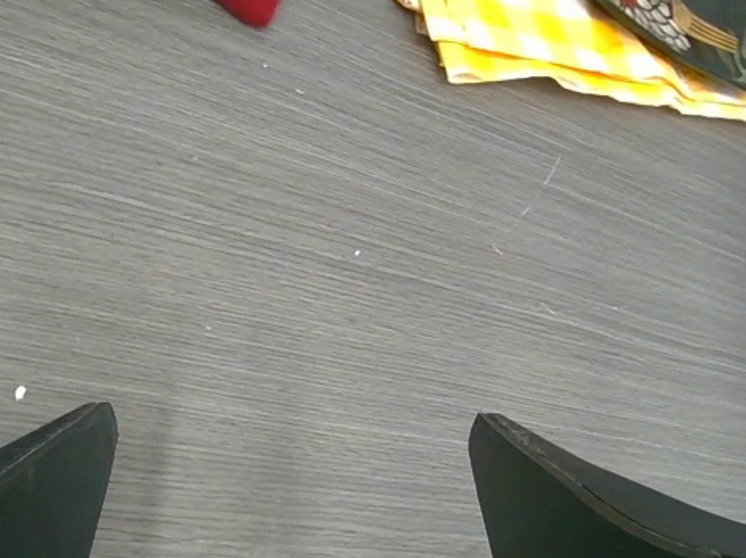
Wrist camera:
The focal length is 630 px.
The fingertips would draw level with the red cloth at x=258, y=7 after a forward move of 9.8 in.
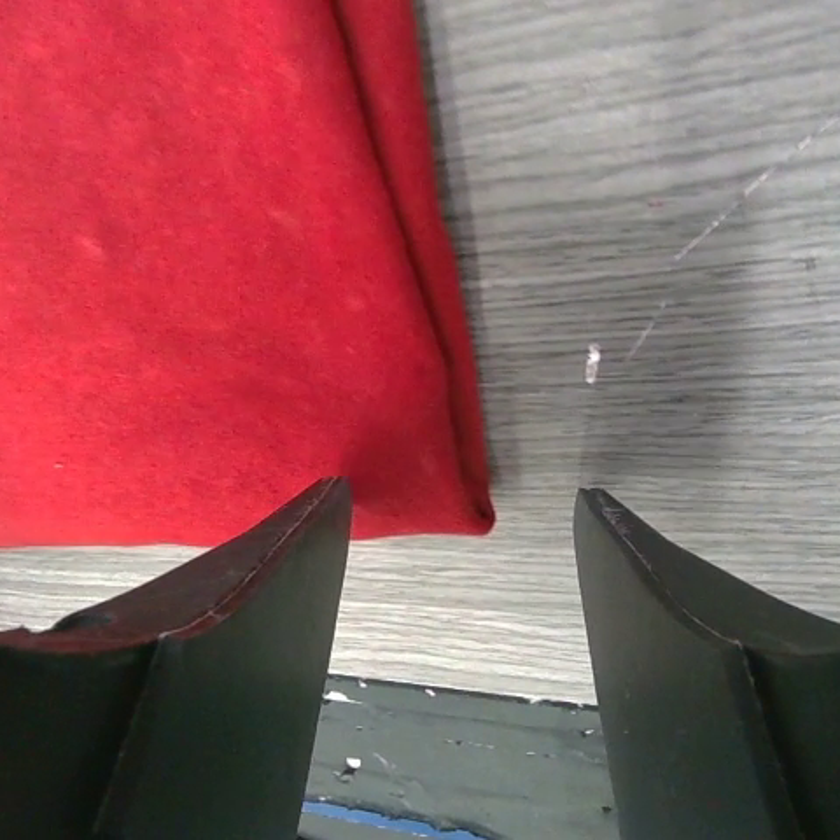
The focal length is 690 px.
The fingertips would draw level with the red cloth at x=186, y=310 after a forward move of 1.5 in.
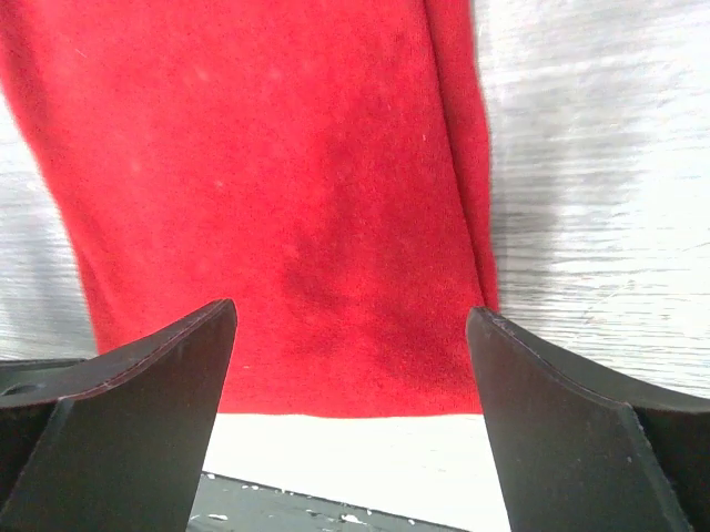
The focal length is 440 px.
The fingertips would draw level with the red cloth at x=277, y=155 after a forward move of 2.9 in.
